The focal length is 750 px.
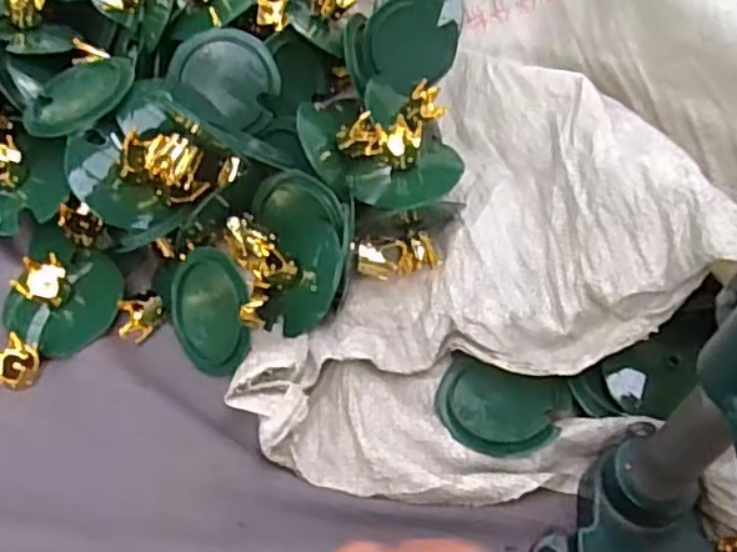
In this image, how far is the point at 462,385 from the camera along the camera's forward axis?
1.498 feet

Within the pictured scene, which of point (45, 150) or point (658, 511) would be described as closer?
point (658, 511)

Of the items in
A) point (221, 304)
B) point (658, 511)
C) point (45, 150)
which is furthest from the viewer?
point (45, 150)

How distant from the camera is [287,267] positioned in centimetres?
44.8

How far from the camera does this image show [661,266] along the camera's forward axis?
0.416 metres

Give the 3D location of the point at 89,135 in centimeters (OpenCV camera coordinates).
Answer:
(-17.2, -8.7, 46.3)

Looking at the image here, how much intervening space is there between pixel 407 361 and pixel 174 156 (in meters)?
0.185

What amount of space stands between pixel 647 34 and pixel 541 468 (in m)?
0.306

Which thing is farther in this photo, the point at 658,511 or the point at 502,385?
the point at 502,385

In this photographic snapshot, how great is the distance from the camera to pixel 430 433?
43.2 centimetres

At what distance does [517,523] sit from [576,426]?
65 millimetres

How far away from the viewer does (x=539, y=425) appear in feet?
1.424

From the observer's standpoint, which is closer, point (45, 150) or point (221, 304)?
point (221, 304)

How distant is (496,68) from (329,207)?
0.635 ft

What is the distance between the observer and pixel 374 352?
1.467 ft

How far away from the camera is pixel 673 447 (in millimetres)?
367

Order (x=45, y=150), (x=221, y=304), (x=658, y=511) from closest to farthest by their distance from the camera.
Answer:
(x=658, y=511) → (x=221, y=304) → (x=45, y=150)

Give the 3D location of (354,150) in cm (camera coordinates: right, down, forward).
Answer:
(-1.0, -8.4, 50.1)

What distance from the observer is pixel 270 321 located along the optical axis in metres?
0.463

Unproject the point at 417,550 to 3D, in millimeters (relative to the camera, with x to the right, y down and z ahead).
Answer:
(21, 117, 320)

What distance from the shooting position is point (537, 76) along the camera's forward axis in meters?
0.532

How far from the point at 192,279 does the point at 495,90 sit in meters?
0.265

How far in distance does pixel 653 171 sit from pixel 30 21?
0.428 m
